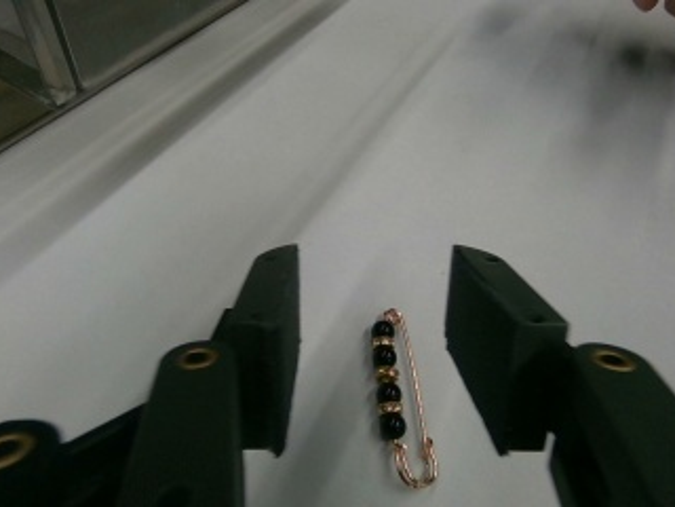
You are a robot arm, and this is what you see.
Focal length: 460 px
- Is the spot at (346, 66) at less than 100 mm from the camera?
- no
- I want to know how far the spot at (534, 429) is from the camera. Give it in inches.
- That's 3 in.
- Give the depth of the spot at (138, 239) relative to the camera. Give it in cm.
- 16 cm, roughly.
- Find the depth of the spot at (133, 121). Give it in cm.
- That's 20 cm.
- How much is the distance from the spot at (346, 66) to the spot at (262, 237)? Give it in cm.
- My estimate is 12 cm.
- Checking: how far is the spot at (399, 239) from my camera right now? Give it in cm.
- 18 cm from the camera.
